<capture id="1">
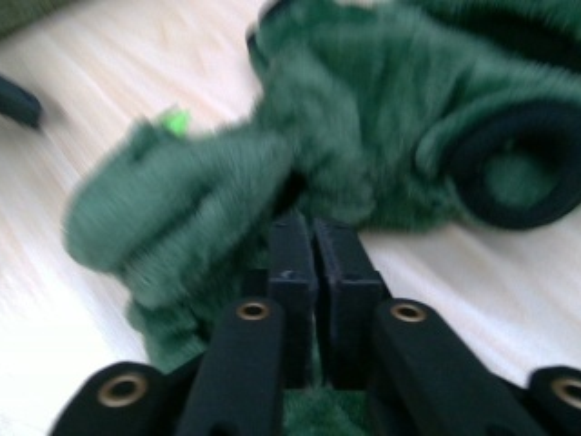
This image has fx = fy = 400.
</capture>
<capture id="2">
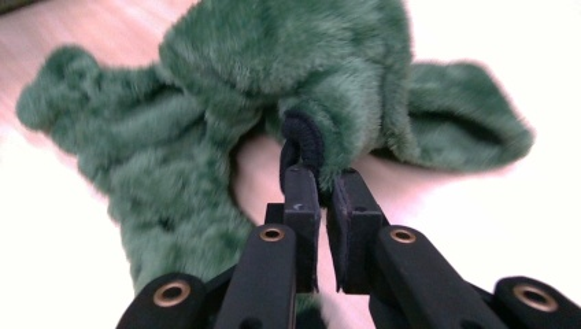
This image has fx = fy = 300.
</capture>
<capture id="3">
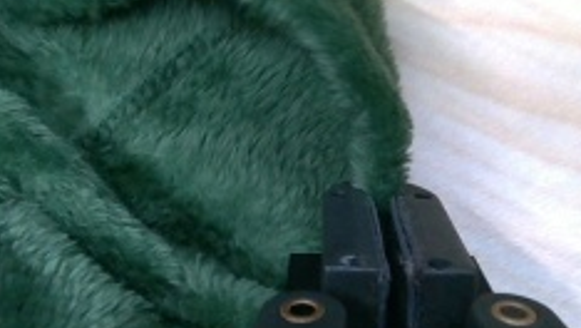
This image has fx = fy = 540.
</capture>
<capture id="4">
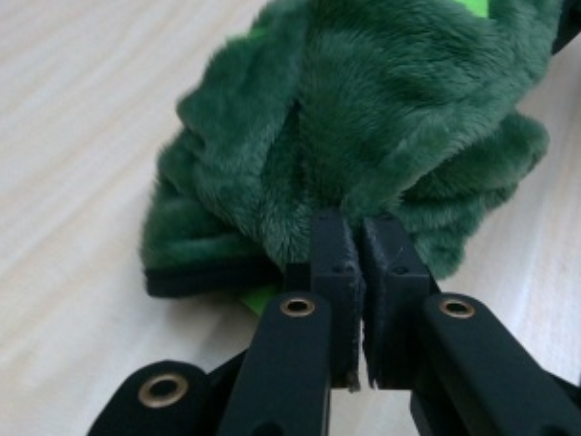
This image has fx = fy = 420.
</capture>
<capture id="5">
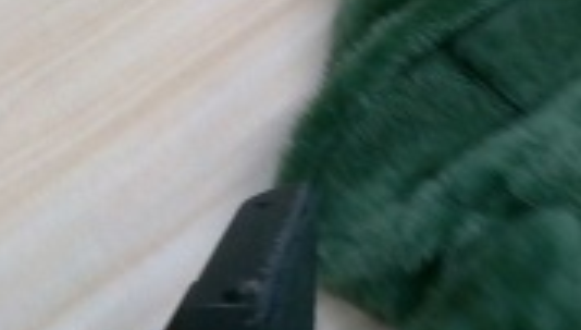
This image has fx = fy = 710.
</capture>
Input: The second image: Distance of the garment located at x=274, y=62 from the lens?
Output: roughly 105 mm
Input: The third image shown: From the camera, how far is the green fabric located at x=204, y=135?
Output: roughly 109 mm
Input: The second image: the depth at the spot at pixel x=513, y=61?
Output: roughly 229 mm
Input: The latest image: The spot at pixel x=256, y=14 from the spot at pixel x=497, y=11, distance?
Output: roughly 77 mm
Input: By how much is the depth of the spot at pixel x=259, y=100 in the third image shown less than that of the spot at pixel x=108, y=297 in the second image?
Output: 38 mm
